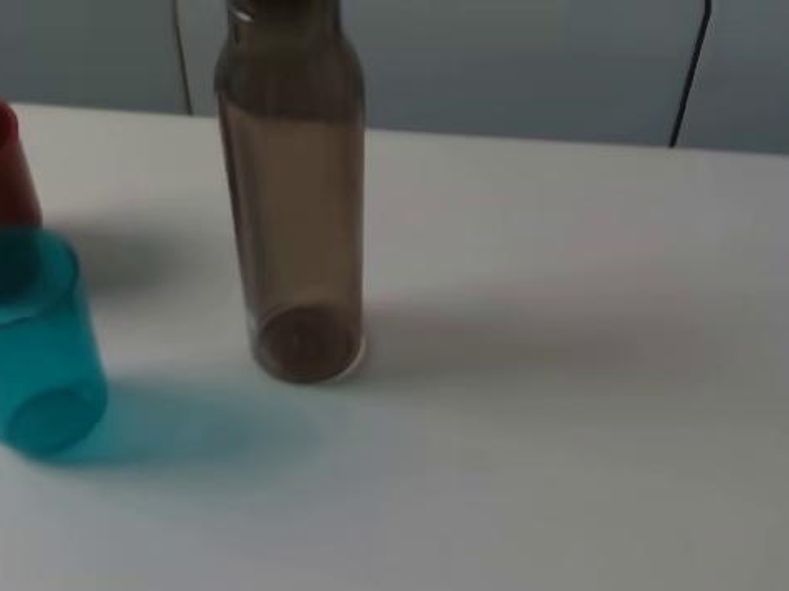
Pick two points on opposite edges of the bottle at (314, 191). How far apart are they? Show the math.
Real span ~ 5.8 cm
Endpoints: (231, 191), (362, 191)
Span in the image = 362 - 231 = 131 px
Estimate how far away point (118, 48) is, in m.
0.791
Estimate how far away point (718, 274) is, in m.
0.585
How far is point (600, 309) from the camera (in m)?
0.567
